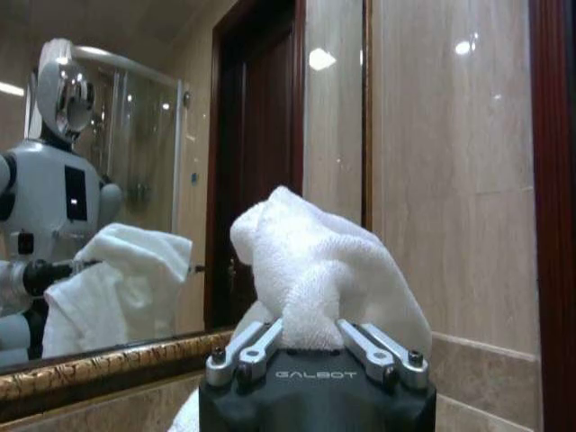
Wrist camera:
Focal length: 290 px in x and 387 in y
What's the depth to the surface at <229, 291>?
=> approximately 163 centimeters
How far is the surface at <335, 306> from me, looking through this camera?
=> approximately 16 centimeters
i need the depth for the surface at <491, 144>
=> approximately 72 centimeters
Tell me which of the surface at <115, 385> and the surface at <482, 280> is more distant from the lens.
=> the surface at <482, 280>
Estimate the distance from the camera to the surface at <502, 268>.
=> approximately 68 centimeters
How much distance separates the camera from the surface at <447, 95>?
=> approximately 80 centimeters
Measure the surface at <447, 95> to the surface at <482, 280>, straight line.
=> approximately 38 centimeters
